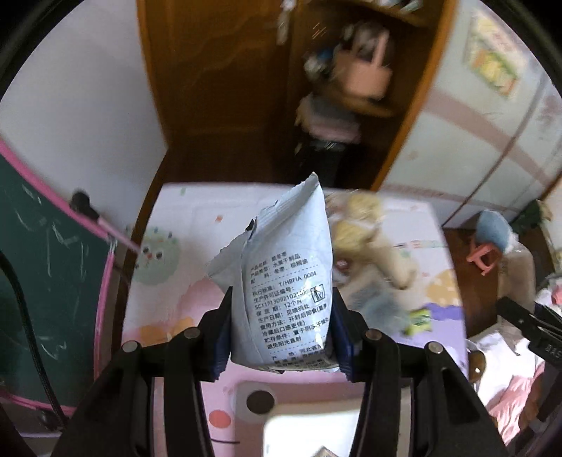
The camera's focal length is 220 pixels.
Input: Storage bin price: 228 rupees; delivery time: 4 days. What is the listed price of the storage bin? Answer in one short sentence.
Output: The storage bin is listed at 228 rupees.
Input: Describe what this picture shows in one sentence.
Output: Black gripper jaws hold a shiny, pale plastic-wrapped item above a pastel patterned surface with assorted objects, with brown wooden furniture behind it.
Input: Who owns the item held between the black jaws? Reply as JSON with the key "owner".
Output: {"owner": "cannot tell from the photo"}
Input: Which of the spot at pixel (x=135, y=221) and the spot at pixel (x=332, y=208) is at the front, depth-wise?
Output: The spot at pixel (x=332, y=208) is closer.
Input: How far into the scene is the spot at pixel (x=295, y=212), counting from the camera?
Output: Maybe 9.7cm.
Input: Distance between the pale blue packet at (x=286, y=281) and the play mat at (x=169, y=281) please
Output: Best guess: 31.2cm.
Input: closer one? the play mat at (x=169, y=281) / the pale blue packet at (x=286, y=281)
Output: The pale blue packet is closer.
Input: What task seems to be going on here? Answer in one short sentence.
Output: A gripper seems to be picking up and moving items from a cluttered pastel surface.
